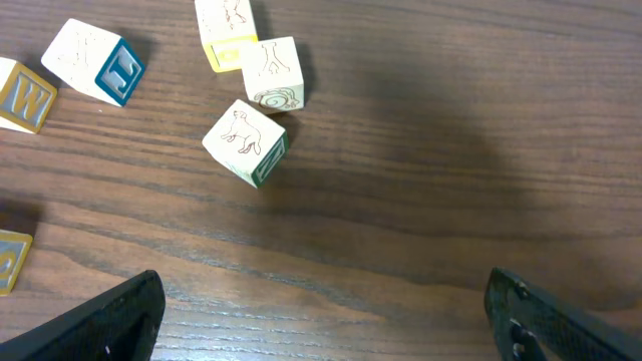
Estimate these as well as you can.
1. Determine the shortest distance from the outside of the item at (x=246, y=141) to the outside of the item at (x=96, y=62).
6.4 cm
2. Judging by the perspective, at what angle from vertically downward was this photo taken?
15°
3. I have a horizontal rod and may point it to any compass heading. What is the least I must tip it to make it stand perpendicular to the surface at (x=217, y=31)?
84°
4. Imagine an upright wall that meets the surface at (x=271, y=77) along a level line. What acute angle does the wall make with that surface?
86°
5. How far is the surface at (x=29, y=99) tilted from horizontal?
88°
